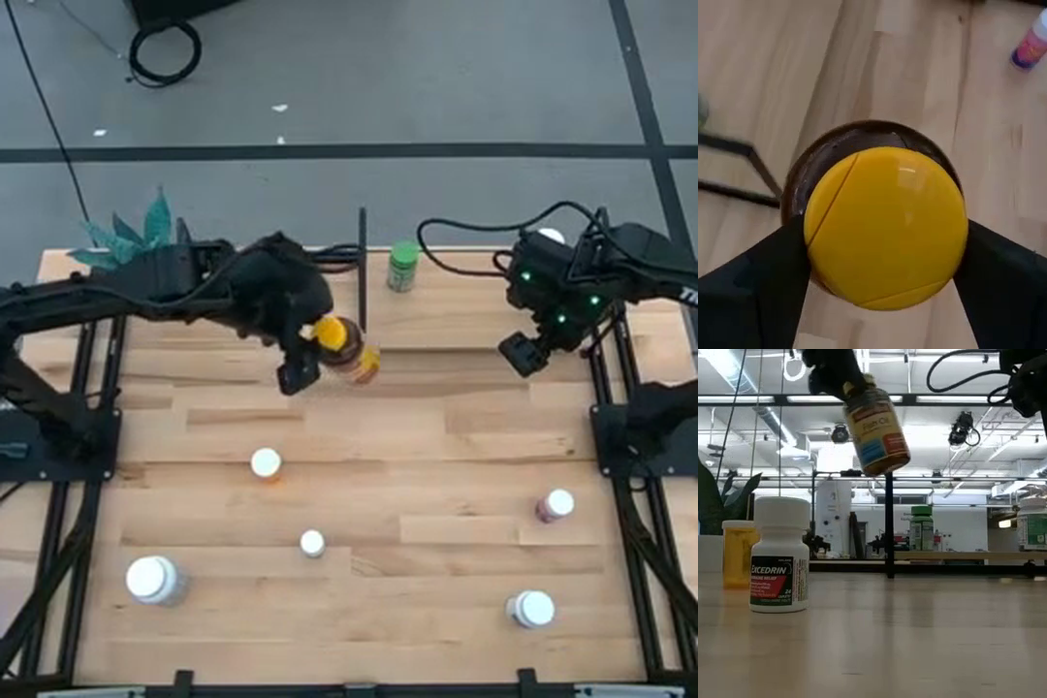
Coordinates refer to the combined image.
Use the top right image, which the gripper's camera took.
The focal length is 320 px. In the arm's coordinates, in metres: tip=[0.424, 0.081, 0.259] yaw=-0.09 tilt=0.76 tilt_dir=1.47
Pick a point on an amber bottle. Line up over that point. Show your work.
Amber bottle: at (881, 223)
Spot straight below the gripper: (883, 232)
Gap right in the image ≈ -0.004 m
Gap up in the image ≈ -0.004 m
Image right, in the arm's axes = (cos(yaw), sin(yaw)) = (cos(-0.09), sin(-0.09)) = (0.996, -0.090)
Image up, in the arm's axes = (-sin(yaw), cos(yaw)) = (0.090, 0.996)
Move = gap right · image right + gap up · image up = -0.004 · (0.996, -0.090) + (-0.004) · (0.090, 0.996) = (-0.004, -0.004) m
New position = tip + move = (0.424, 0.081) + (-0.004, -0.004) = (0.420, 0.077) m
Length of the move = √((-0.004)² + (-0.004)²) = 0.006 m
Lined up already (within 0.02 m)? 0.006 < 0.02, so yes
